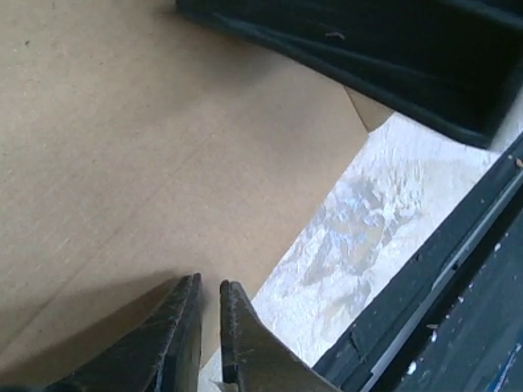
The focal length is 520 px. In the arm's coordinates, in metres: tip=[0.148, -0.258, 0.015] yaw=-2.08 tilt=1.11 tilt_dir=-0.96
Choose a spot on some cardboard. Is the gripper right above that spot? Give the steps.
Cardboard: pixel (35, 148)
Spot straight below the gripper: (210, 292)
Gap right in the picture ~ -0.049 m
Gap up in the picture ~ 0.036 m
Picture right, in the arm's axes = (cos(yaw), sin(yaw)) = (cos(-2.08), sin(-2.08)) = (-0.487, -0.873)
Picture up, in the arm's axes = (-sin(yaw), cos(yaw)) = (0.873, -0.487)
Move = gap right * picture right + gap up * picture up = -0.049 * (-0.487, -0.873) + 0.036 * (0.873, -0.487) = (0.055, 0.025) m
Target = tip + move = (0.148, -0.258) + (0.055, 0.025) = (0.203, -0.233) m
Length of the move = sqrt(0.055**2 + 0.025**2) = 0.060 m
Lined up (within 0.02 m)? 0.060 >= 0.02, so no
